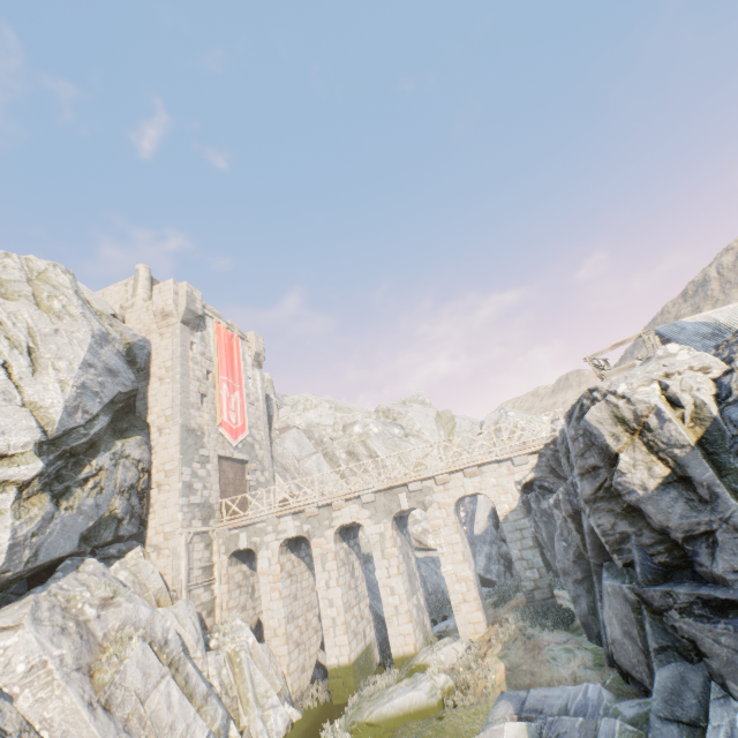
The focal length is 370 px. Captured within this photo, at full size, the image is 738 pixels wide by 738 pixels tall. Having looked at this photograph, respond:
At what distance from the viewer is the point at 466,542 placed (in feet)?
61.1

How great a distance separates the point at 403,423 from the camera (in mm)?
40750

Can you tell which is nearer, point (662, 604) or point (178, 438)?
point (662, 604)

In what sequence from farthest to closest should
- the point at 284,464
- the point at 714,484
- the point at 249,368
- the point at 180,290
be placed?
the point at 284,464 > the point at 249,368 > the point at 180,290 > the point at 714,484

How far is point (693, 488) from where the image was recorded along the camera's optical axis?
725cm

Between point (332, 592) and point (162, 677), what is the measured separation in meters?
7.29

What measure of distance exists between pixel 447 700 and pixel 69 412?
1611 cm

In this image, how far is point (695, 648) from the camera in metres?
7.20

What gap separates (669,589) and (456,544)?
959cm

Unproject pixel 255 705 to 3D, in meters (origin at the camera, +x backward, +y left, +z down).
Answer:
(-14.40, 4.43, 13.12)

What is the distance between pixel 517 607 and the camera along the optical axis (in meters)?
14.6

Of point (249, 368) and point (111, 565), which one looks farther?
point (249, 368)

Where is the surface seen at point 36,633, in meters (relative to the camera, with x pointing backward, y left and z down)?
(-10.44, 9.41, 7.49)

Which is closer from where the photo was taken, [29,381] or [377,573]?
[29,381]

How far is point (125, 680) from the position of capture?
11.0 m

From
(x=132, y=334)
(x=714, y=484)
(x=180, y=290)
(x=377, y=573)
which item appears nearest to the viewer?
(x=714, y=484)

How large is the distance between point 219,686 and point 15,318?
1639 cm

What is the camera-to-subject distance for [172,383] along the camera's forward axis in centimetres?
2095

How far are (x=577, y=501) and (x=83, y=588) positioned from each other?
1662cm

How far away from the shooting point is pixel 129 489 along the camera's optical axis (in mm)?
17250

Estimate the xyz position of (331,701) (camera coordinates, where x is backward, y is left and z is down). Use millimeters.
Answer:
(-16016, 1627, 14439)

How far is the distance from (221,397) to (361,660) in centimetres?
1633

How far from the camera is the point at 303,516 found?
18.8m
